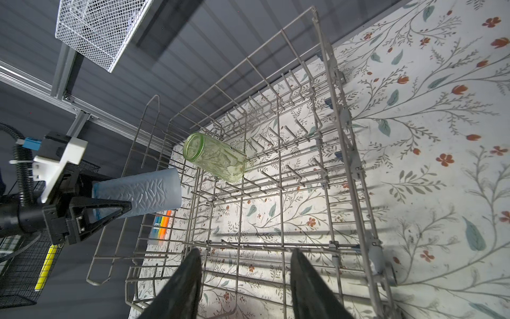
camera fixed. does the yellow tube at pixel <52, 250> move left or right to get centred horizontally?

Right.

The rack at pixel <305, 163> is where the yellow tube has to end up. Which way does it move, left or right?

Right.

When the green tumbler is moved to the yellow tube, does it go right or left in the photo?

Left.

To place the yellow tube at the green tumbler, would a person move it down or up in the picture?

Up.

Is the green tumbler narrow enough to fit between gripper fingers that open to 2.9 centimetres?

No.

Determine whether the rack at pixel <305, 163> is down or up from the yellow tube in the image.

Up.

